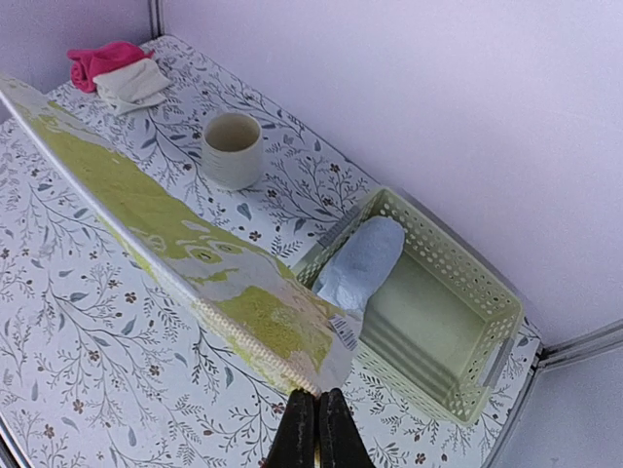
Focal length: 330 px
(1) Any idea how wide the cup located at [224, 131] is, in centimetres? Number only.
Solution: 8.7
(2) Where along the depth axis is the towel located at [91, 62], counting from the camera, in centimetres? Number only.
Solution: 51.4
(3) how far away is the basket located at [442, 322] from the camera in this shot
[centimetres] Number only.
Solution: 46.7
